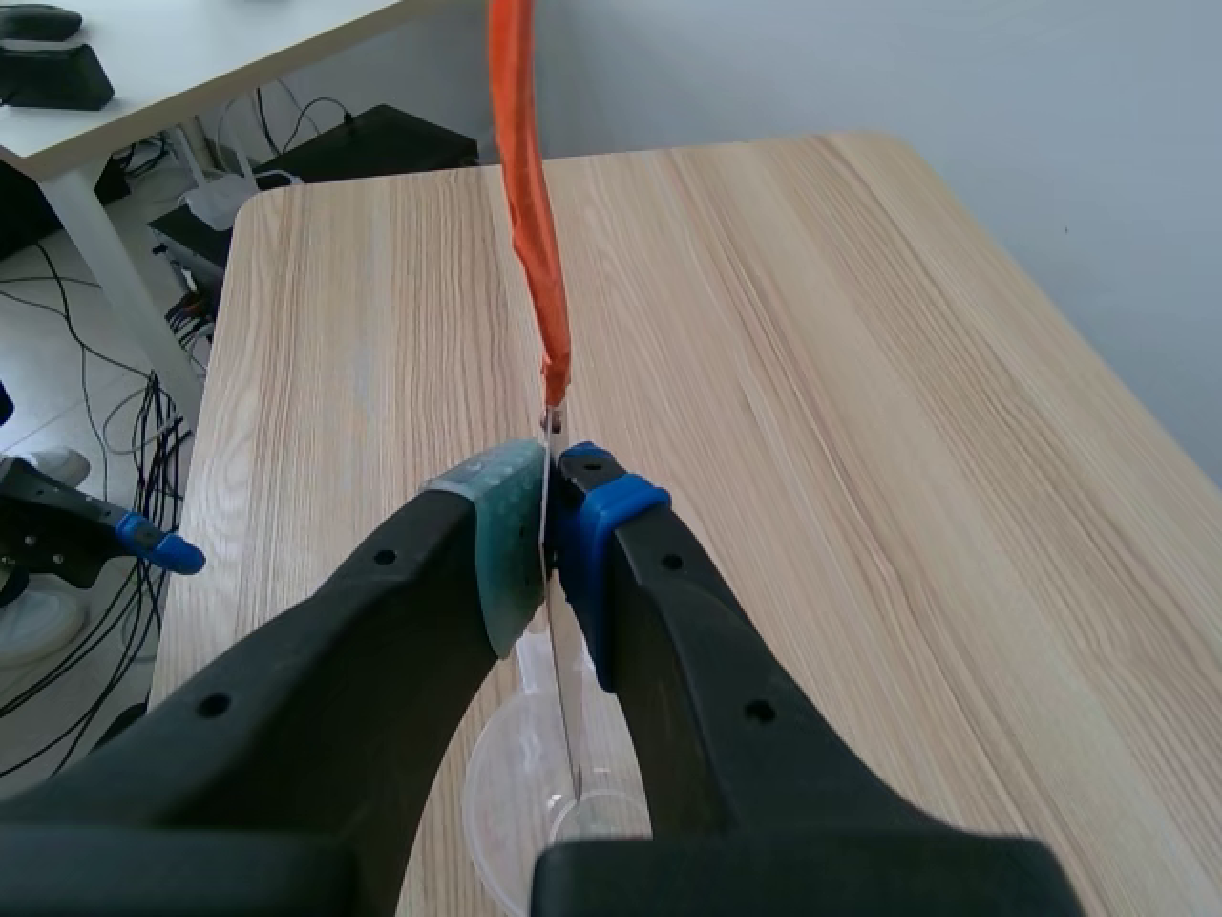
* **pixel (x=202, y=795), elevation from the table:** 294 mm.
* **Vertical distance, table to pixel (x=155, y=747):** 292 mm.
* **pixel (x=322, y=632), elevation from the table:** 284 mm.
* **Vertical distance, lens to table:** 354 mm.
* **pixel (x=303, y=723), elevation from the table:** 285 mm.
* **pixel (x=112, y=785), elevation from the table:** 295 mm.
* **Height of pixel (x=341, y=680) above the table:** 281 mm.
